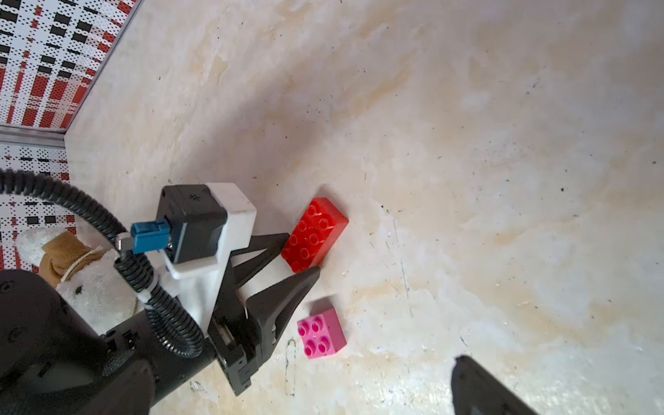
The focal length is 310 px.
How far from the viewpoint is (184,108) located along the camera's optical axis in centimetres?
40.1

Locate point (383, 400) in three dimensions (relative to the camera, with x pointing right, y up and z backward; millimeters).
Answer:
(40, -147, -257)

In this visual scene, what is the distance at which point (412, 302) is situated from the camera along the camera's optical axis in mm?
242

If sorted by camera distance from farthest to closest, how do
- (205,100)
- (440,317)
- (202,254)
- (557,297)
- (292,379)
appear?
(205,100), (292,379), (440,317), (557,297), (202,254)

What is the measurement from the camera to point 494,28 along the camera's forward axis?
21.1 centimetres

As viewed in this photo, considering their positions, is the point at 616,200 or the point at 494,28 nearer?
the point at 616,200

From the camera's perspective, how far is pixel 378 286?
25.6 cm

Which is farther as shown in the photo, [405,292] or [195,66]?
[195,66]

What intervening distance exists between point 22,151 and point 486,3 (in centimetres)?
97.2

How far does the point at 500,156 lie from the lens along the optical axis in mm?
211

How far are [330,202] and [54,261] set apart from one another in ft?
1.70

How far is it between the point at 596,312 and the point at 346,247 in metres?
0.16

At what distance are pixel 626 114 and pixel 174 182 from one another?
1.474 ft

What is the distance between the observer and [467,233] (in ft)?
0.73

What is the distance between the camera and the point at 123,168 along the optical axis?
0.51 metres

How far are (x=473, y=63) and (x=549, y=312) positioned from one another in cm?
15.3

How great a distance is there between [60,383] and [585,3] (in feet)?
1.08

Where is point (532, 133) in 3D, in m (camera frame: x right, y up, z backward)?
(0.120, 0.042, -0.202)

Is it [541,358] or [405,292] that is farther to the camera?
[405,292]

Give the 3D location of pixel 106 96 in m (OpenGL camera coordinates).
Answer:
(-0.443, 0.203, -0.547)

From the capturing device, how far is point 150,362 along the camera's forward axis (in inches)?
7.09

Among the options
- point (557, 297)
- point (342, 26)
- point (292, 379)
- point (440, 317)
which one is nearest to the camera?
point (557, 297)

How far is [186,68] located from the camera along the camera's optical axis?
396mm
